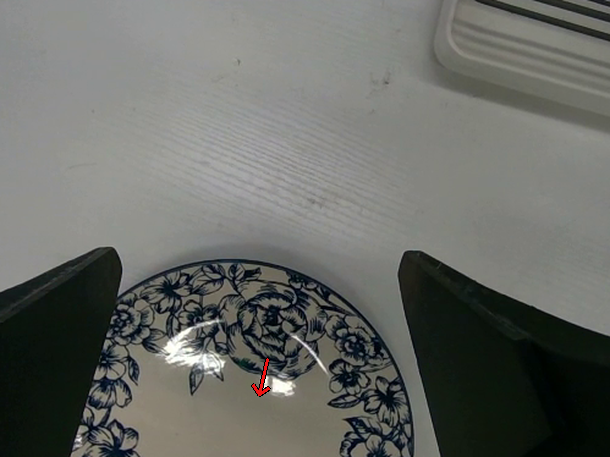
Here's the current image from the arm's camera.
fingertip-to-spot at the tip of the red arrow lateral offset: left: 0.5 centimetres
